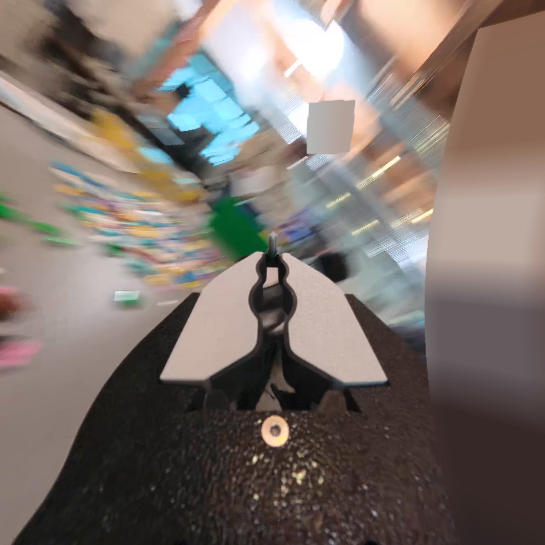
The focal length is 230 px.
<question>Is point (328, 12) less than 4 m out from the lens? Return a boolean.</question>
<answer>True</answer>
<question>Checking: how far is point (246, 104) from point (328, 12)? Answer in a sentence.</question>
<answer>The straight-line distance between point (246, 104) and point (328, 12) is 2.45 m.</answer>
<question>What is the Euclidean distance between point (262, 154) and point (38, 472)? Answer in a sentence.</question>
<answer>Going straight from point (262, 154) to point (38, 472) covers 5.07 m.</answer>
